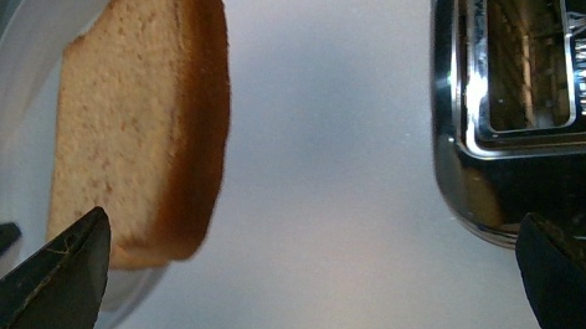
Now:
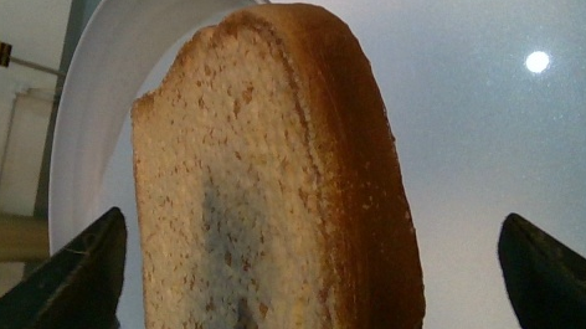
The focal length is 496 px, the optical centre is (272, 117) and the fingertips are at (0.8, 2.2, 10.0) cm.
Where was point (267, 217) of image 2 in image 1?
[151, 86]
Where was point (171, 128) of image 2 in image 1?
[96, 55]
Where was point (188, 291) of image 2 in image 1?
[90, 164]
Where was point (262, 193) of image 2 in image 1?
[150, 73]
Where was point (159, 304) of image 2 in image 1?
[64, 189]
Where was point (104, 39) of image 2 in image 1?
[40, 7]
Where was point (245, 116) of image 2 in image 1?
[147, 30]
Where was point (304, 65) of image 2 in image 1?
out of view
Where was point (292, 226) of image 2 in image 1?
[163, 84]
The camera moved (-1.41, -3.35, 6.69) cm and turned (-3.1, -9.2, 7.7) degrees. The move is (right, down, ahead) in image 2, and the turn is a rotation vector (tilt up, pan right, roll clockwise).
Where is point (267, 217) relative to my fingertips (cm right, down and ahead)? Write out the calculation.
In image 1: (151, 86)
Lens distortion: small
Without the rotation = (151, 86) rotated by (3.1, 9.2, -7.7) degrees = (228, 71)
Parallax in y = 71 - 217 = -146 px
Pixels from centre = 71 - 117 = -46 px
Depth = (focal length × move down - pixels from centre × move ahead) / parallax = (496 × (-3.35) - (-46) × 6.69) / (-146) = (-1661.6 - (-307.74)) / (-146) = -1353.86 / (-146) = 9.3 cm
Right of the camera = (x - centre x) × depth / focal length = (267 - 272) × 9.3 / 496 = -0.1 cm
Down from the camera = (y - centre y) × depth / focal length = (217 - 117) × 9.3 / 496 = 1.9 cm
Offset = (right, down, depth) - fingertips = (-0.1, 1.9, 9.3) - (0.8, 2.2, 10.0) = (-0.9, -0.3, -0.7) cm
Between the fingers? yes
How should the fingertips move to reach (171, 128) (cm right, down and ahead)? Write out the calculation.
In image 1: (96, 55)
Lens distortion: small
Without the rotation = (96, 55) rotated by (3.1, 9.2, -7.7) degrees = (172, 49)
Parallax in y = 49 - 128 = -79 px
Pixels from centre = 49 - 117 = -68 px
Depth = (focal length × move down - pixels from centre × move ahead) / parallax = (496 × (-3.35) - (-68) × 6.69) / (-79) = (-1661.6 - (-454.92)) / (-79) = -1206.68 / (-79) = 15.3 cm
Right of the camera = (x - centre x) × depth / focal length = (171 - 272) × 15.3 / 496 = -3.1 cm
Down from the camera = (y - centre y) × depth / focal length = (128 - 117) × 15.3 / 496 = 0.3 cm
Offset = (right, down, depth) - fingertips = (-3.1, 0.3, 15.3) - (0.8, 2.2, 10.0) = (-3.9, -1.9, 5.3) cm
Between the fingers? no
